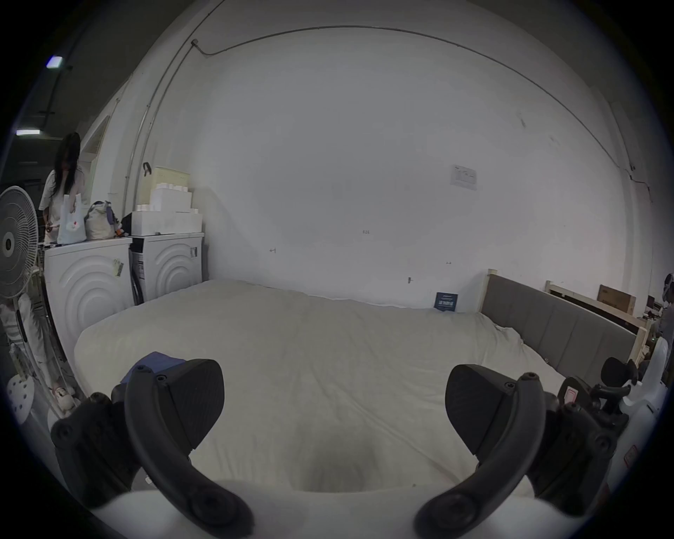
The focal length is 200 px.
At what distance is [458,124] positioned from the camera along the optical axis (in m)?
1.05

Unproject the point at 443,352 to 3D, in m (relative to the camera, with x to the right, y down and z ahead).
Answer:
(0.435, 0.335, 0.696)

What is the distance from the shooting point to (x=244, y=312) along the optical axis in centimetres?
87.2

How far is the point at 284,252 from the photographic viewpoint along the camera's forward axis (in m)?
1.37

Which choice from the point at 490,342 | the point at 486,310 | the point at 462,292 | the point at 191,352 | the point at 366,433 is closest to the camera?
the point at 366,433

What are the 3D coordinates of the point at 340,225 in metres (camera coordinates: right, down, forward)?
(0.019, -0.298, 1.301)

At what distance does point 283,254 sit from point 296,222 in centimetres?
24.2

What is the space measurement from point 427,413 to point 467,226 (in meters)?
1.25

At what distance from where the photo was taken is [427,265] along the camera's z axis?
4.184ft

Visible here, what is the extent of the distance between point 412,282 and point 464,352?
0.67 meters

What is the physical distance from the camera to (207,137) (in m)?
1.28

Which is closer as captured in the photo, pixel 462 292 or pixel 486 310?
pixel 486 310

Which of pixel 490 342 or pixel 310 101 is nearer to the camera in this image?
pixel 490 342

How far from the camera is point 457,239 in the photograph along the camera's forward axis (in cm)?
121.8

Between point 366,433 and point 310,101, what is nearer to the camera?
point 366,433

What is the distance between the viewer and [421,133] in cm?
111.7

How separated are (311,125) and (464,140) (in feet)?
3.77

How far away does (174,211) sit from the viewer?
3.350 ft

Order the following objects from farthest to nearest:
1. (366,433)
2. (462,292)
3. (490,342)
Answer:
(462,292), (490,342), (366,433)

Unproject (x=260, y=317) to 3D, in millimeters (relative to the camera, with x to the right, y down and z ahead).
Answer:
(-351, 218, 855)

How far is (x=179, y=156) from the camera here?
1345mm

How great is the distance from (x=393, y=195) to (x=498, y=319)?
104.4 cm

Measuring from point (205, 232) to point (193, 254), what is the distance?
28.7cm
